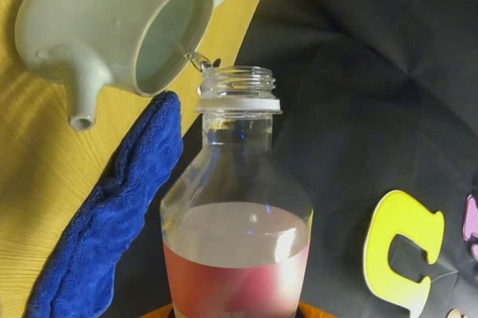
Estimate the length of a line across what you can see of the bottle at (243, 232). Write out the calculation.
Physical size ≈ 5.1 cm
Endpoints: (162, 232), (309, 232)
Apparent size = 309 − 162 = 147 px
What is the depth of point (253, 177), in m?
0.093
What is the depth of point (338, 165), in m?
0.596
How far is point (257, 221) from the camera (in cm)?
8.6
